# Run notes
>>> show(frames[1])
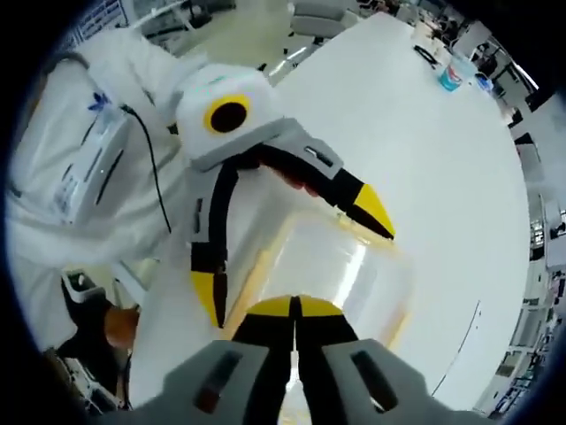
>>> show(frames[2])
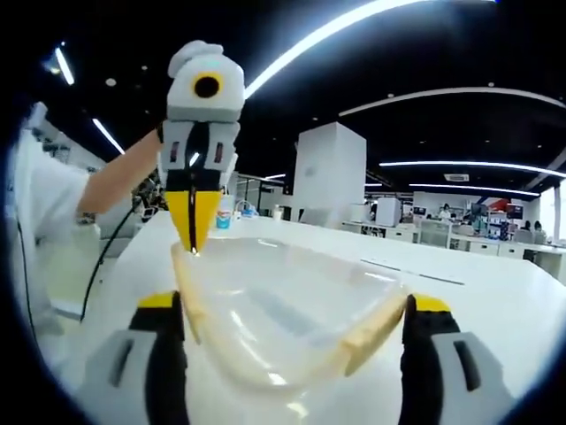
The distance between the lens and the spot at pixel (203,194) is 13.1 cm.
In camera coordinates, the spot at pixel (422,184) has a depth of 467.4 cm.
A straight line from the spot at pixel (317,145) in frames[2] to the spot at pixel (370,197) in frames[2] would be 291.2 cm long.
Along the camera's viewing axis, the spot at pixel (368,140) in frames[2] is 375.2 cm out.
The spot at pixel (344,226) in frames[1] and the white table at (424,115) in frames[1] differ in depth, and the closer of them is the spot at pixel (344,226) in frames[1].
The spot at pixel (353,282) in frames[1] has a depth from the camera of 20.8 cm.
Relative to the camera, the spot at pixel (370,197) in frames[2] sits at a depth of 549.0 cm.
